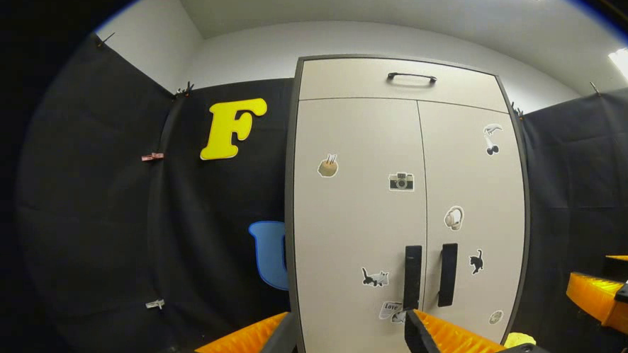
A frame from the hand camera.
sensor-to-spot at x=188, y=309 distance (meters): 0.72
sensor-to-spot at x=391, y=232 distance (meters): 0.38
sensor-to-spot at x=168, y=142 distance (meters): 0.85
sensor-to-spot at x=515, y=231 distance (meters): 0.33
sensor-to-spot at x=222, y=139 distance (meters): 0.88
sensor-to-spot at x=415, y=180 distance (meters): 0.40
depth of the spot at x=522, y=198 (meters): 0.35
